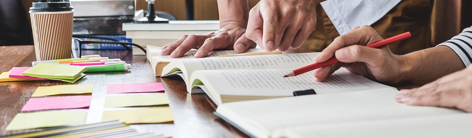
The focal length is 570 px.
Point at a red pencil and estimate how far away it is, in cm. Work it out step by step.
Position in the image: (335, 60)
Opposite edges: (284, 76), (410, 34)
Size in the image = sqrt((410 - 284)^2 + (76 - 34)^2) = 133 px
Physical size ≈ 16.4 cm
Distance = focal length * physical size / size in the image = 570 * 16.4 / 133 = 70.3 cm
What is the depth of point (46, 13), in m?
0.88
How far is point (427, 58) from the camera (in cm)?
75.0
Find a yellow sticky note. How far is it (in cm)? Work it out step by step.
Position in the image: (48, 119)
Opposite edges: (7, 126), (86, 115)
Size in the image = sqrt((86 - 7)^2 + (126 - 115)^2) = 80 px
Physical size ≈ 8.0 cm
Distance = focal length * physical size / size in the image = 570 * 8.0 / 80 = 57.0 cm
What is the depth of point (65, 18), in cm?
90.0
